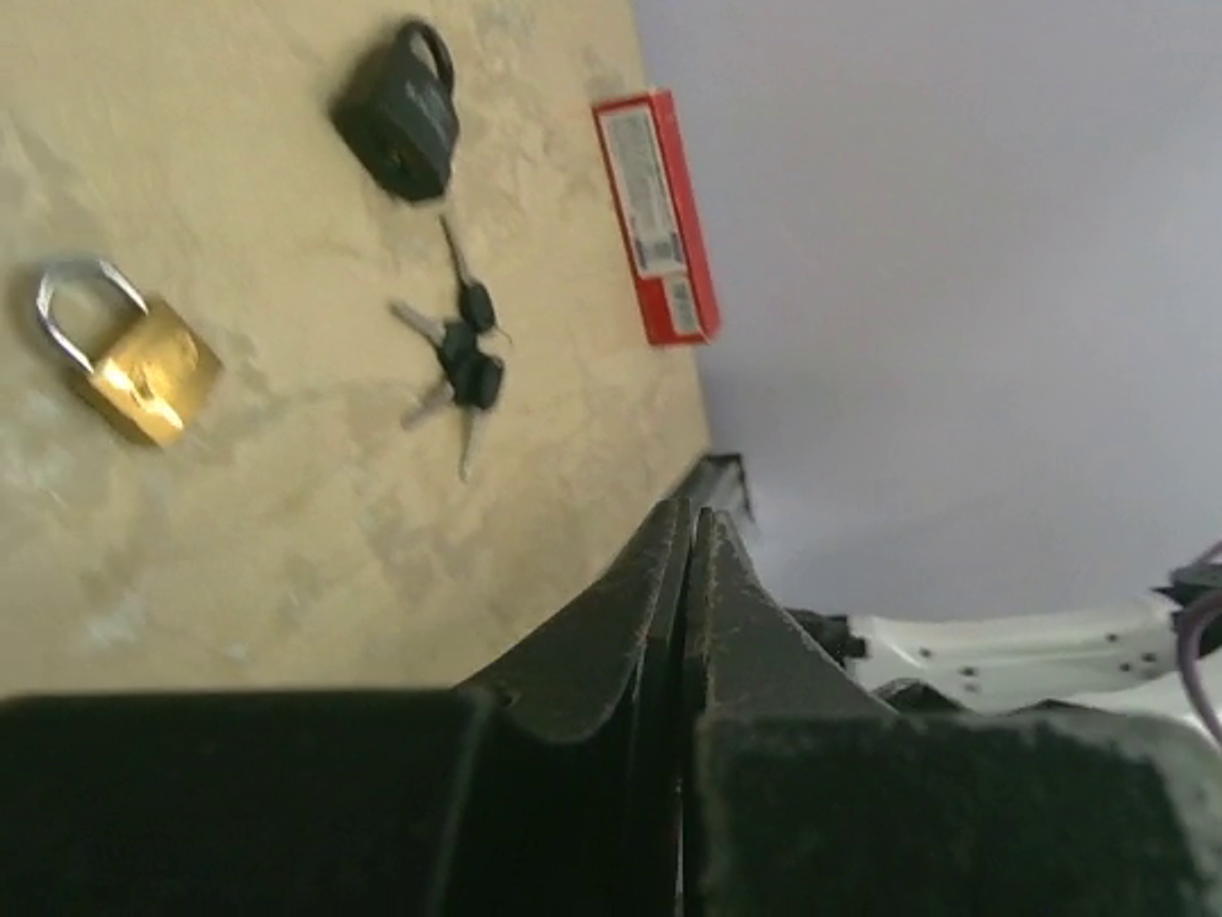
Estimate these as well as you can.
| the red box at (640, 133) grasp width | 6 cm |
| length estimate for the red box at (640, 133) | 18 cm |
| grip width for the brass padlock at (153, 376) | 3 cm |
| estimated depth of the black padlock at (397, 121) | 37 cm |
| nearest pick (the red box at (640, 133), the key at (472, 301)) | the key |
| camera range to the brass padlock at (153, 376) | 26 cm |
